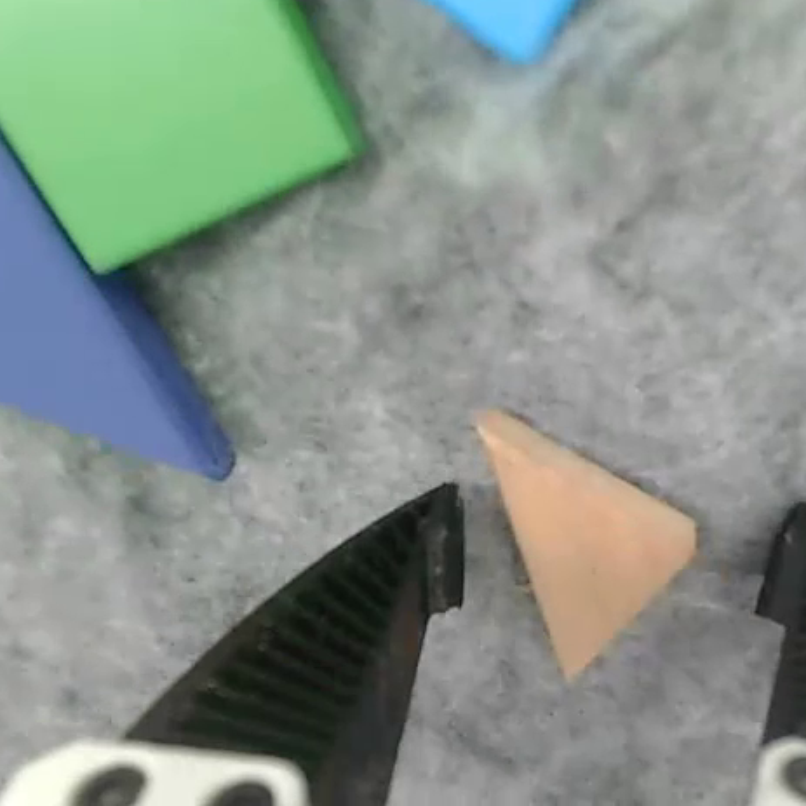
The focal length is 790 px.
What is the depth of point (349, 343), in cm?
10.8
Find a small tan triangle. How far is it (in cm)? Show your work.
Location: (603, 545)
Endpoints: (521, 548), (657, 501)
Size in the image = sqrt((657 - 521)**2 + (548 - 501)**2) = 144 px
Real size ~ 2.1 cm
Depth = focal length * real size / size in the image = 790 * 2.1 / 144 = 11.5 cm
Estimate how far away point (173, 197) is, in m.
0.091
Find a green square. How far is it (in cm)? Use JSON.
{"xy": [162, 100], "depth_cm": 8.7}
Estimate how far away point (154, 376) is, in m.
0.106
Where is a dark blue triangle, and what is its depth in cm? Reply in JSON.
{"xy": [51, 340], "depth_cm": 10.0}
